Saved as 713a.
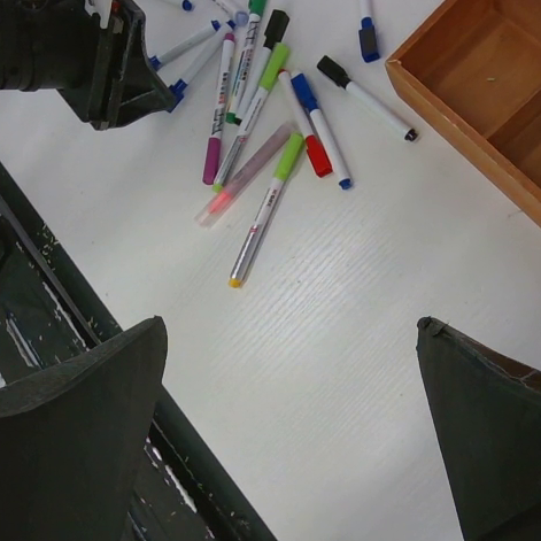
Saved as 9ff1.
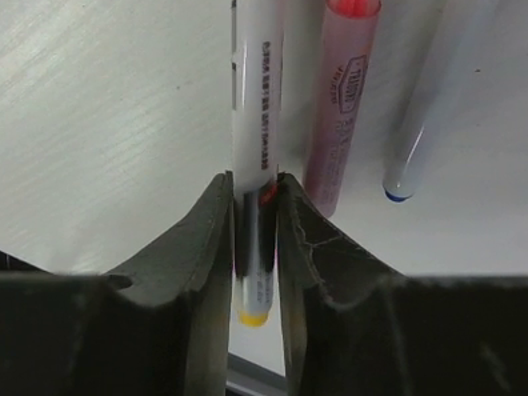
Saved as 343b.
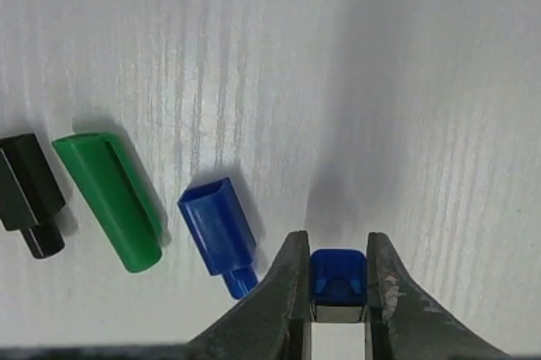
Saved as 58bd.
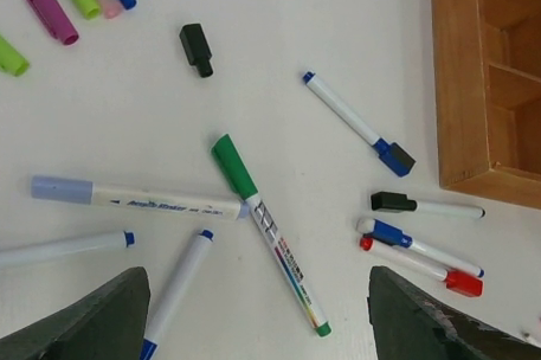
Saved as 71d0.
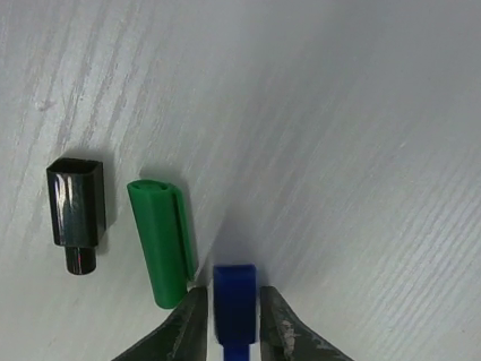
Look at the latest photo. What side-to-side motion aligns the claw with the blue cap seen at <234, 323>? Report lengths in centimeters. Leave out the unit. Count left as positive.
-0.1
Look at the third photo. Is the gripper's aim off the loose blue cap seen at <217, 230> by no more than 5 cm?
yes
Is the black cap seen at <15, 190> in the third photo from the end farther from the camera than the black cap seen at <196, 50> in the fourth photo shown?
no
